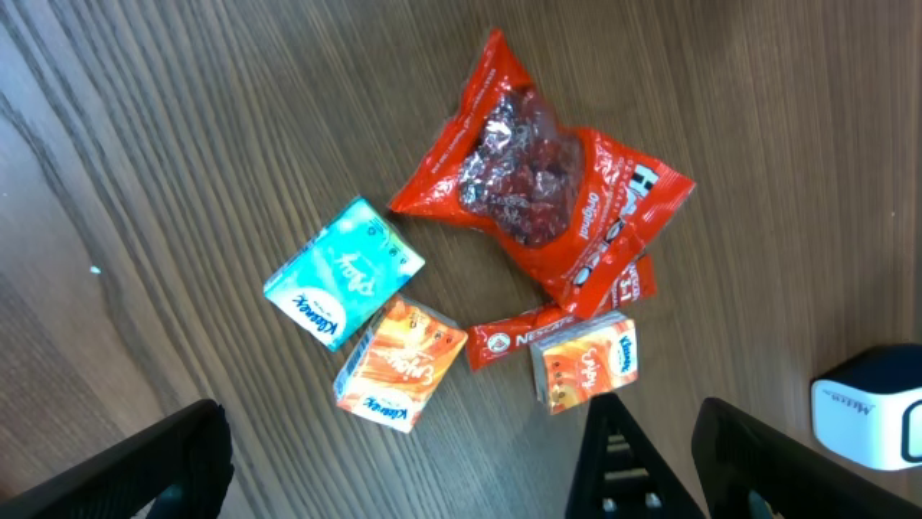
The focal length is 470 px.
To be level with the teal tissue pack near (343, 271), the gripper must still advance fifteen centimetres.
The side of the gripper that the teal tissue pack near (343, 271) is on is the left.
